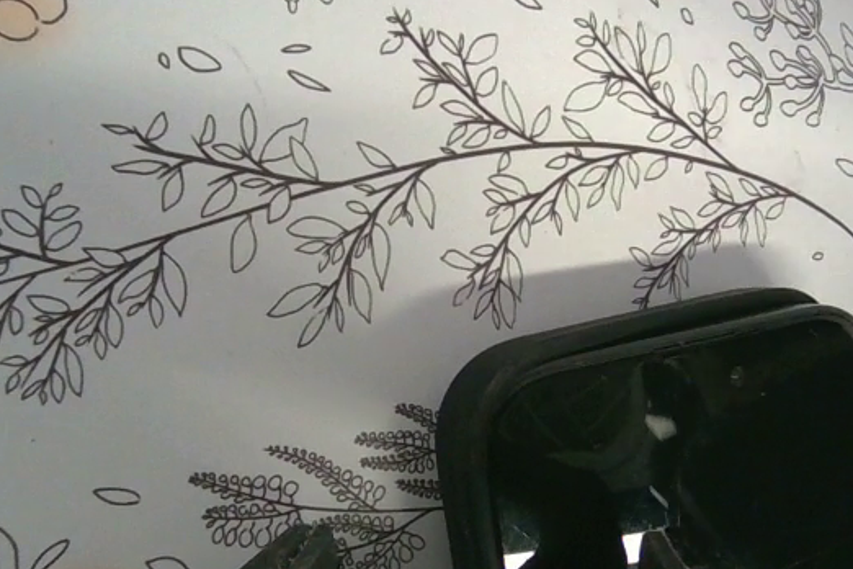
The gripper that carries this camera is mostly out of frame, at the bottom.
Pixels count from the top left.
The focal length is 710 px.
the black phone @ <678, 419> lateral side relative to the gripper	Right.
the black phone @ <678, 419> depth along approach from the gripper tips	1.8 cm.
